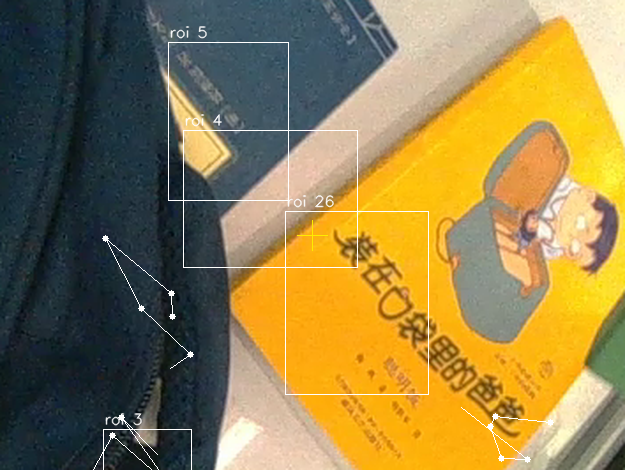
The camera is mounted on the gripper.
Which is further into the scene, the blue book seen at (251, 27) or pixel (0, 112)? blue book seen at (251, 27)
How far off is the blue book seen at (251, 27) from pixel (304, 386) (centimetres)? 13.5
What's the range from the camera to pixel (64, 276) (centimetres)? 22.1
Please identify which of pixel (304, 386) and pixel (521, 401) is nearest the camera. pixel (304, 386)
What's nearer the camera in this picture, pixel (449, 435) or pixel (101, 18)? pixel (101, 18)
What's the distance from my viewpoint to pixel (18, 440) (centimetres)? 21.4
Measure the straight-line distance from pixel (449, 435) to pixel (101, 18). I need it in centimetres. 20.9
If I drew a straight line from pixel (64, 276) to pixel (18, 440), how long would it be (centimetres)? 5.3
